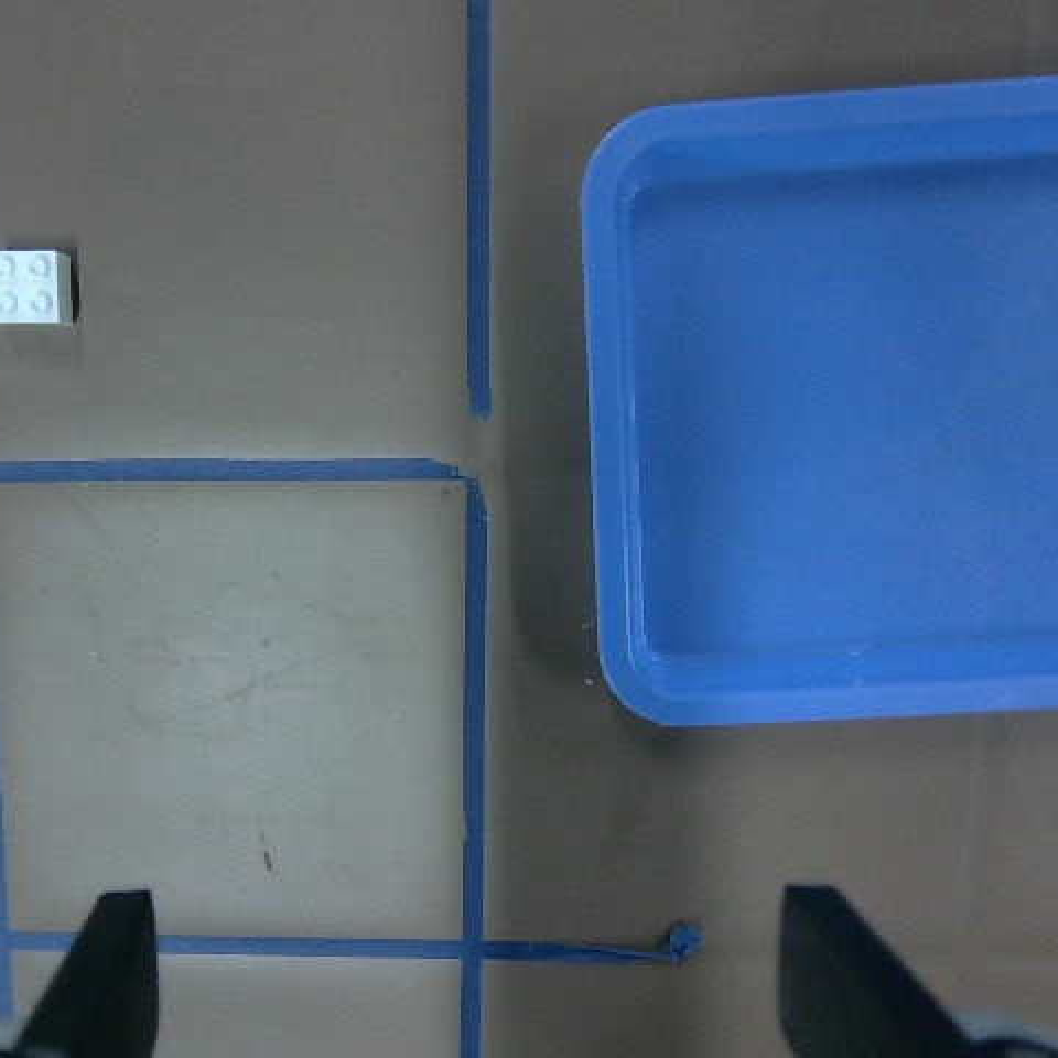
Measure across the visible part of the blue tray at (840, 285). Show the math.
Actual size ≈ 26.3 cm
Opposite edges: (835, 93), (858, 714)
Apparent size = √((858 − 835)² + (714 − 93)²) = 621 px
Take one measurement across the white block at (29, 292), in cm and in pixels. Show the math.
Actual size ≈ 3.4 cm
Opposite edges: (29, 250), (29, 325)
Apparent size = 325 − 250 = 75 px
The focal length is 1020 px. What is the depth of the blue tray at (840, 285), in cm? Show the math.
Distance from the camera = focal length × actual size ÷ apparent size = 1020 × 26.3 ÷ 621 = 43.2 cm
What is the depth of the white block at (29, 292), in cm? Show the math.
Distance from the camera = focal length × actual size ÷ apparent size = 1020 × 3.4 ÷ 75 = 46.2 cm
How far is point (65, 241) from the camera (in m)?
0.474
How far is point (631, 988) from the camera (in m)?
0.509
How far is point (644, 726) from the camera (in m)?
0.491
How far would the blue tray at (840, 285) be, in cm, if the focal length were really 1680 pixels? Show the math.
Distance from the camera = focal length × actual size ÷ apparent size = 1680 × 26.3 ÷ 621 = 71.1 cm
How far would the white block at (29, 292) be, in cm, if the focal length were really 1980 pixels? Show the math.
Distance from the camera = focal length × actual size ÷ apparent size = 1980 × 3.4 ÷ 75 = 89.8 cm
